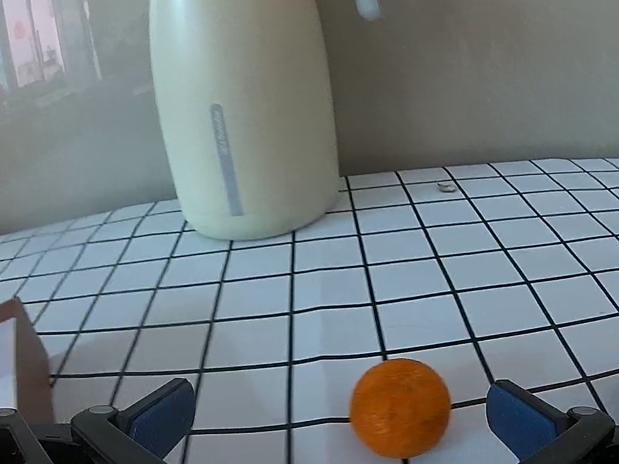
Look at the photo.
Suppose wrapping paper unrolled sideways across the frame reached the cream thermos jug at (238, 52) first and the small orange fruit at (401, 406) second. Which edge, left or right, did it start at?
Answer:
left
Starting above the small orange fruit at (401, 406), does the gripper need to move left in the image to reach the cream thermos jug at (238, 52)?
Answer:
yes
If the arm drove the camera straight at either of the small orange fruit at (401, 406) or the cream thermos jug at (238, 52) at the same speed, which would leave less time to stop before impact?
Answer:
the small orange fruit
